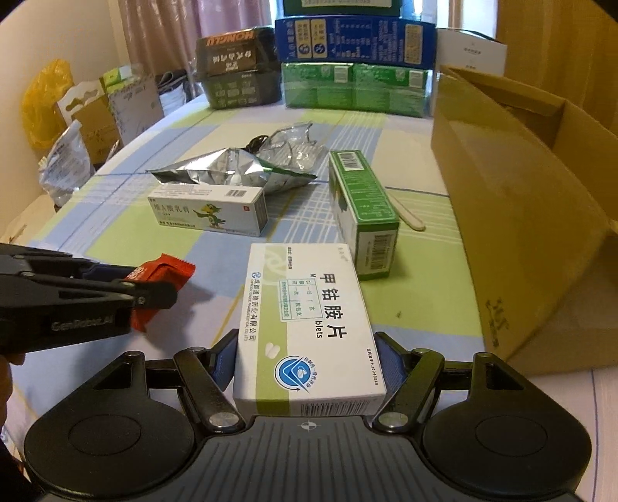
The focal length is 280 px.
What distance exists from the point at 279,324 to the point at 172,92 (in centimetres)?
158.8

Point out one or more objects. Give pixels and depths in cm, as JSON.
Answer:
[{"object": "white bird-printed carton", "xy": [211, 211], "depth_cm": 25.1}]

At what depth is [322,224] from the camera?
10.50 inches

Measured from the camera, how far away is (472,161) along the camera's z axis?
203 millimetres

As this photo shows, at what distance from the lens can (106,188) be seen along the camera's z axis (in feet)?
1.215

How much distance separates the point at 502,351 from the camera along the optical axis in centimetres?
14.1

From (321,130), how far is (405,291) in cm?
31.5

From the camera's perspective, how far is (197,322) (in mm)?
201

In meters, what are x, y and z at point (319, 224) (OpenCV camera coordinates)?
(0.010, -0.040, 0.267)

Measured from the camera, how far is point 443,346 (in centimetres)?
17.5

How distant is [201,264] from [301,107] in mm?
402

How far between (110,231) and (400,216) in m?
0.330

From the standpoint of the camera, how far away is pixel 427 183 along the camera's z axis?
30.4 centimetres

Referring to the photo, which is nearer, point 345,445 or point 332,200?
point 345,445

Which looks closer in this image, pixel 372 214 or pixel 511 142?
pixel 511 142

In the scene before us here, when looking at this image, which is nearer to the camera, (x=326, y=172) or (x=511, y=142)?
(x=511, y=142)

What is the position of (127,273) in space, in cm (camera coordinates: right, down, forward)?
(-13.4, 0.4, 18.6)

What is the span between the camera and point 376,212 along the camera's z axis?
0.186 m
